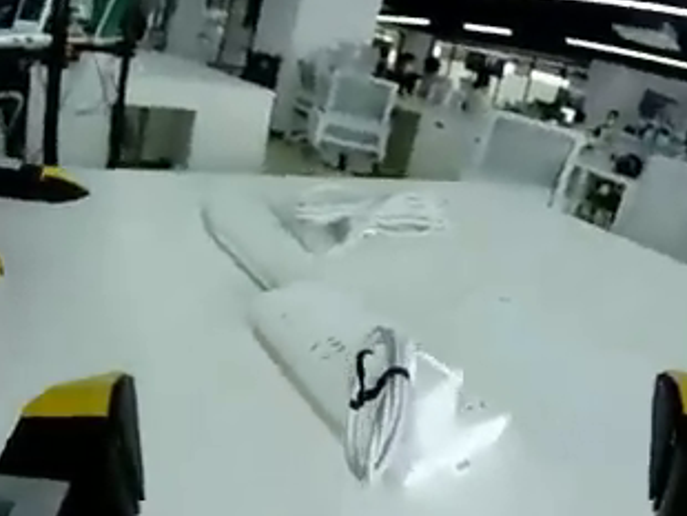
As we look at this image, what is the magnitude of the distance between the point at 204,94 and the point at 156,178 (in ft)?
5.036

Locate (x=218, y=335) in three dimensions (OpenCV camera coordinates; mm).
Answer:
(-99, 63, 358)

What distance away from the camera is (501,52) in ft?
14.286

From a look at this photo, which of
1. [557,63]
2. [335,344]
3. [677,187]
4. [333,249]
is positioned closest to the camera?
[335,344]

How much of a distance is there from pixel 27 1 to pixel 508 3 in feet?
15.477

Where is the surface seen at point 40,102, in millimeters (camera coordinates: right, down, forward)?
(-1263, -565, 1554)

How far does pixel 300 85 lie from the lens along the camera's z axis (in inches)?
169.80

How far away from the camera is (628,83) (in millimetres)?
3494

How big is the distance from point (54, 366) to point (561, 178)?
6.509 ft

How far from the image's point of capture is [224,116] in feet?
7.017

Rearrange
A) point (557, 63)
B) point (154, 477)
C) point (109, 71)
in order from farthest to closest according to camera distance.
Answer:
point (557, 63) > point (109, 71) > point (154, 477)

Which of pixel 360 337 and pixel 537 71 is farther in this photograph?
pixel 537 71

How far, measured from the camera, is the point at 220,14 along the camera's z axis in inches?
198.01

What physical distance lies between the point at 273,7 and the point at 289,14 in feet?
1.049

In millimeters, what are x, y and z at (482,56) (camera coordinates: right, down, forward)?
(1447, -2113, 4456)

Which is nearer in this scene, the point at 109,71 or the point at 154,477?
the point at 154,477

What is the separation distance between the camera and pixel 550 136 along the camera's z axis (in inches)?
70.91

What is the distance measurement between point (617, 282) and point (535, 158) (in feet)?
4.483

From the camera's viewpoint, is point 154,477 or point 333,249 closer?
point 154,477

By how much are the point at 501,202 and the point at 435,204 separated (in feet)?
1.379

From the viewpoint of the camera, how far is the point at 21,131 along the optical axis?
5.229 ft

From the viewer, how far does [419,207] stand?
641 millimetres

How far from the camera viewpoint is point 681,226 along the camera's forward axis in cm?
94.5
